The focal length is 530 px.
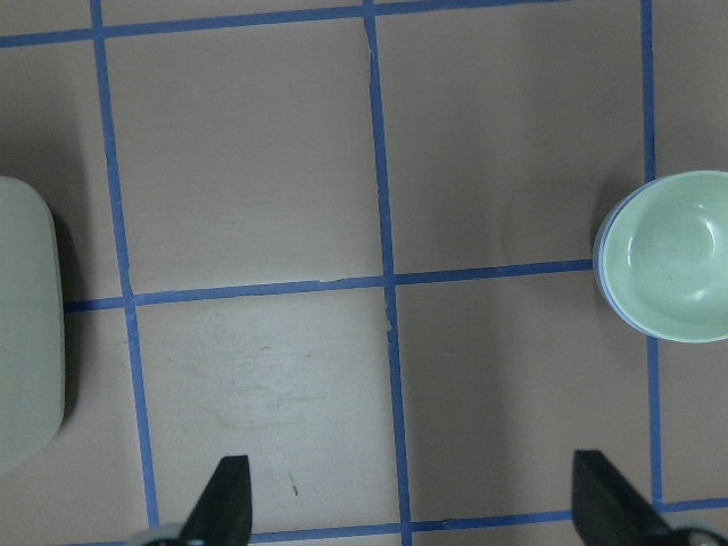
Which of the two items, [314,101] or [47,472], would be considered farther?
[47,472]

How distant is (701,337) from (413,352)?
0.822ft

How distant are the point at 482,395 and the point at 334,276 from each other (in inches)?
7.03

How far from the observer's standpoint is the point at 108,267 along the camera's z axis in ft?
1.599

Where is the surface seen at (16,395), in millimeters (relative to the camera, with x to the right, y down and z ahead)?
(-280, 97, 415)

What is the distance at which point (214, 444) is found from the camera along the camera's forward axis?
0.507 meters

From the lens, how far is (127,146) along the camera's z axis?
0.472 metres

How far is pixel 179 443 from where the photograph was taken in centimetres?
50.7

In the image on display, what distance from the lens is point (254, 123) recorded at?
46.9 cm

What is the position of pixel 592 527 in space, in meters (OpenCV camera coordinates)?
(0.052, 0.061, 0.127)

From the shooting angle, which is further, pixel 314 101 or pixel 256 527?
pixel 256 527

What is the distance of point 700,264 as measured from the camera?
486 millimetres

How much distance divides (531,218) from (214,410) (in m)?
0.344

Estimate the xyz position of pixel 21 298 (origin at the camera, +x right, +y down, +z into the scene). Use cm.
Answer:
(-28.0, 2.2, 42.1)

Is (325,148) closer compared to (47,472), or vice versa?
(325,148)

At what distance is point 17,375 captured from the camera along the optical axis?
1.364 ft

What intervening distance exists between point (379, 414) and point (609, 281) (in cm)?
23.9

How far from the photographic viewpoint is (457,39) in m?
0.459

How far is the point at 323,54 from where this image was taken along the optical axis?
0.461 meters

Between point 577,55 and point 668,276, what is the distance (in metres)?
0.215

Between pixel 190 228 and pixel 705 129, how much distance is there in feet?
1.539
